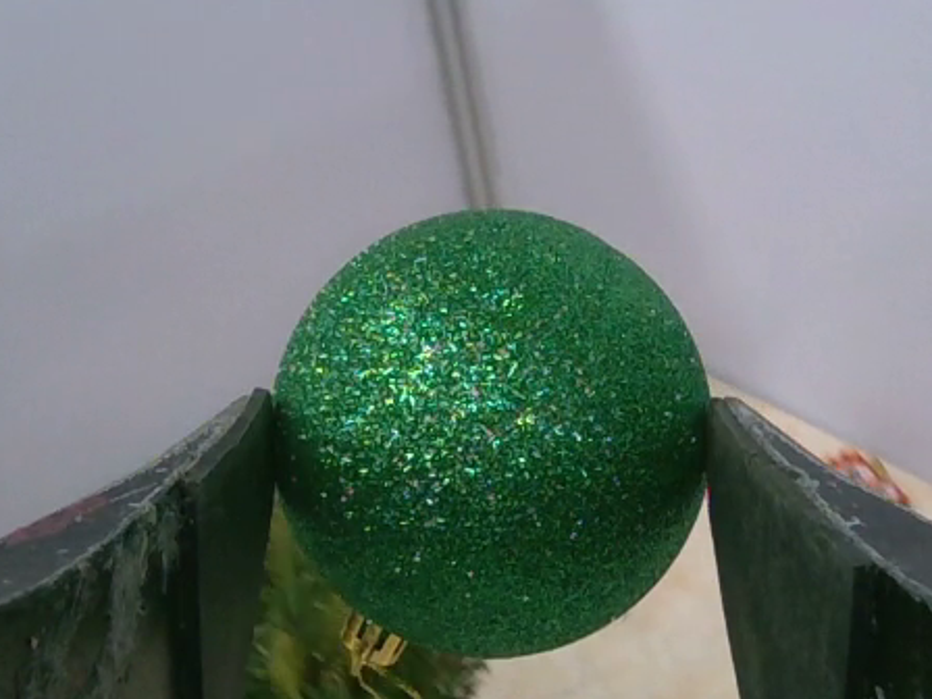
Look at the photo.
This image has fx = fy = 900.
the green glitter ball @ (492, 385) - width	2.5 inches
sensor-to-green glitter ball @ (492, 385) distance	5.0 inches
